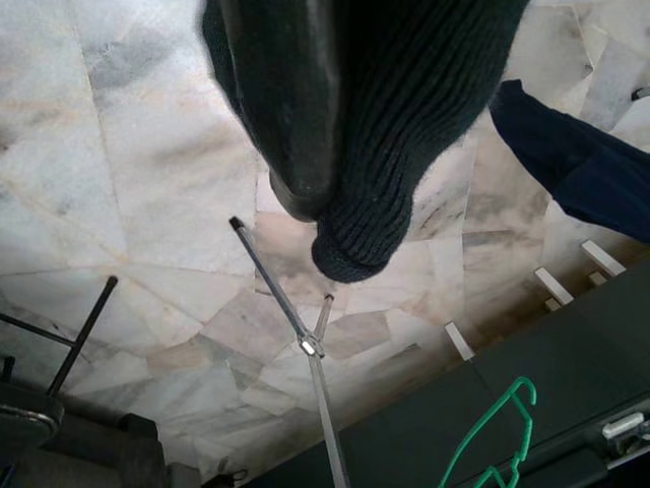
viewer distance to the point at (473, 61): 6.2 cm
farther from lens, the point at (483, 239) or the point at (87, 71): The point at (483, 239)
farther object (the point at (329, 158) | the point at (509, 278)): The point at (509, 278)
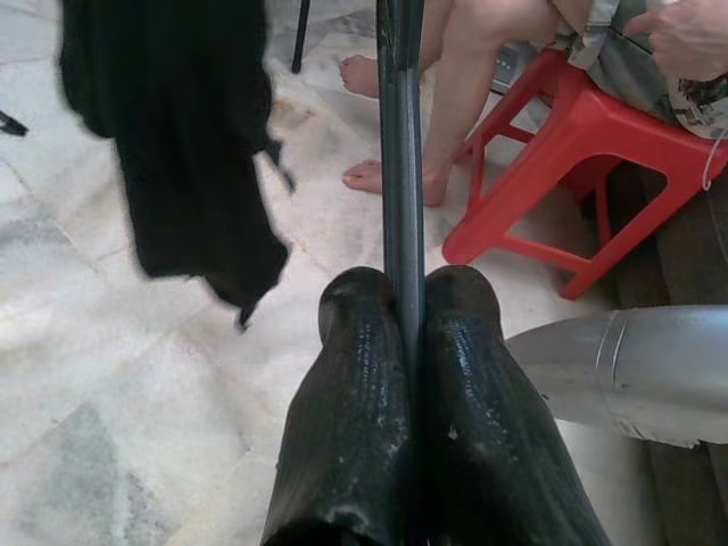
viewer distance to the point at (666, 173): 72.6 cm
farther from lens, the point at (705, 54) or the point at (254, 400): The point at (254, 400)
farther object (the point at (84, 446) | the point at (438, 148)): The point at (438, 148)
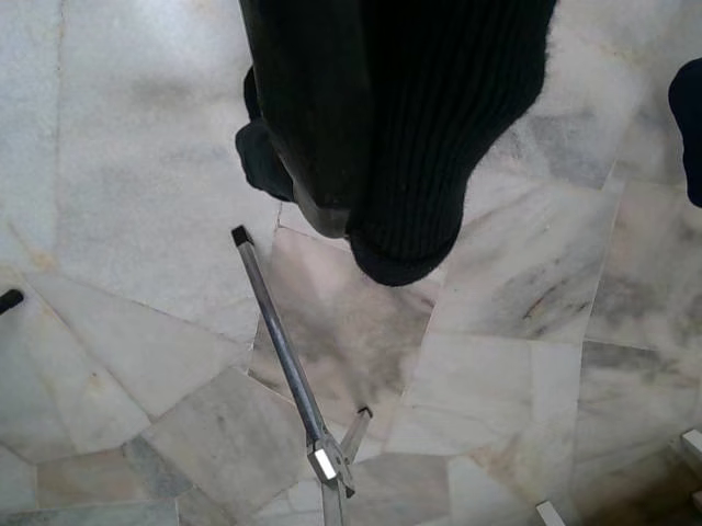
viewer distance to the point at (632, 442): 104.2 cm
farther from lens, the point at (260, 444) or the point at (206, 144): The point at (260, 444)
farther object (the point at (574, 498) | the point at (159, 506)): The point at (574, 498)
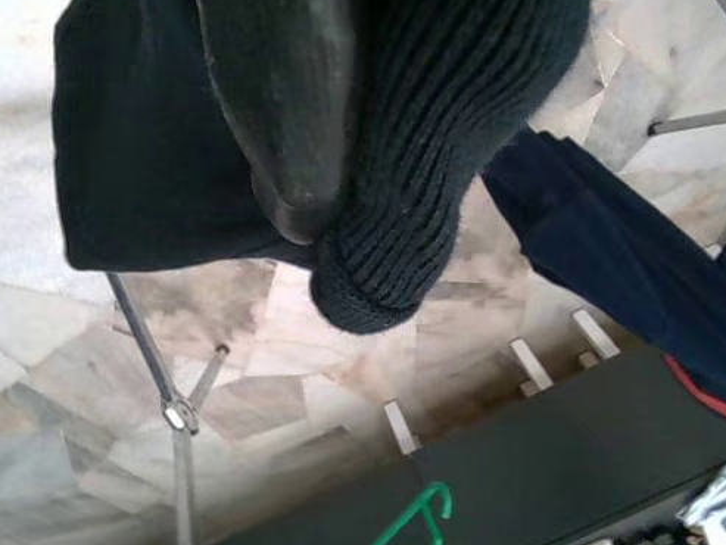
viewer distance to the point at (706, 529): 136.9 cm
farther from lens, the point at (461, 46) or the point at (619, 22): The point at (619, 22)
farther object (the point at (50, 411) | the point at (18, 72)): The point at (50, 411)
